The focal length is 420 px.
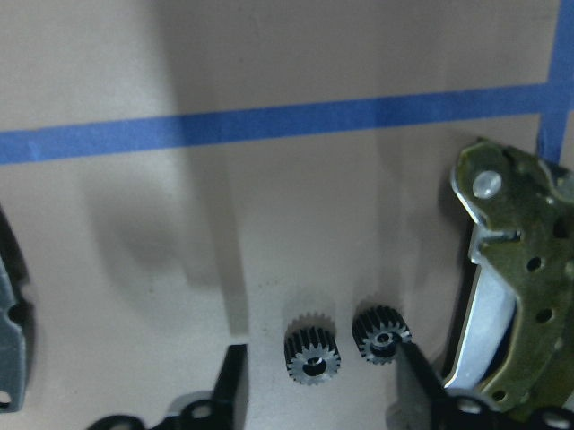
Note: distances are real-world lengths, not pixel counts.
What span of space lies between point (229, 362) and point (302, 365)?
3.6 centimetres

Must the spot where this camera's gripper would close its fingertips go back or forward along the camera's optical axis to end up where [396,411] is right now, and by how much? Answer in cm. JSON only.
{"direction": "forward", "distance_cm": 3.6}

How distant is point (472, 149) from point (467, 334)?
0.257 ft

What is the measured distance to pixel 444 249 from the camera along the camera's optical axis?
0.16 metres

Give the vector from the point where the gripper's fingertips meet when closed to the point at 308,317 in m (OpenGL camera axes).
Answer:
(-0.005, 0.017, -0.007)

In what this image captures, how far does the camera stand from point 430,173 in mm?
147

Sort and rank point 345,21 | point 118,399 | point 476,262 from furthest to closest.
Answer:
point 118,399 > point 476,262 > point 345,21

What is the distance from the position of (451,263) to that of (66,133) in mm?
144

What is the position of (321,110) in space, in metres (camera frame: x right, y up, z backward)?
(0.010, 0.034, -0.134)

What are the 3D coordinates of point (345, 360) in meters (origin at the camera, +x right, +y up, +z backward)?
(0.024, -0.062, -0.180)

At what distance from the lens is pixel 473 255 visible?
0.15m

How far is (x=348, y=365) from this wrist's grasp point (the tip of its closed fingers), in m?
0.03

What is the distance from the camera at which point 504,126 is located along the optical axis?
144mm

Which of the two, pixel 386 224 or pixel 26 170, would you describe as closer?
pixel 26 170

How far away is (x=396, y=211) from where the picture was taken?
15.2 cm

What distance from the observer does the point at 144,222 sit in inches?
5.54

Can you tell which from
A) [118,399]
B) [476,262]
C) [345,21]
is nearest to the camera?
[345,21]

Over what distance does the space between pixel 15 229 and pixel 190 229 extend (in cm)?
5.6

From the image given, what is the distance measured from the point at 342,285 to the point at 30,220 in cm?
11.2

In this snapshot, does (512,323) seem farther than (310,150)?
Yes

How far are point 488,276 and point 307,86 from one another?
9.5 cm

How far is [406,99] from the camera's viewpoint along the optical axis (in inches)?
5.35

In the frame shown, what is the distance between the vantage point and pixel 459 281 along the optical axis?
0.17 meters

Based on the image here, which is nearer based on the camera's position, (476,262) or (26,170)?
(26,170)

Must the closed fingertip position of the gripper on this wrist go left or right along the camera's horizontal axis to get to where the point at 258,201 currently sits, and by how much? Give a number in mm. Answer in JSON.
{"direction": "left", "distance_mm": 23}

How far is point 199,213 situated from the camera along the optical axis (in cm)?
14.2

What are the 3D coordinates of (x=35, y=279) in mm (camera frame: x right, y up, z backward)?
(-88, -22, -144)
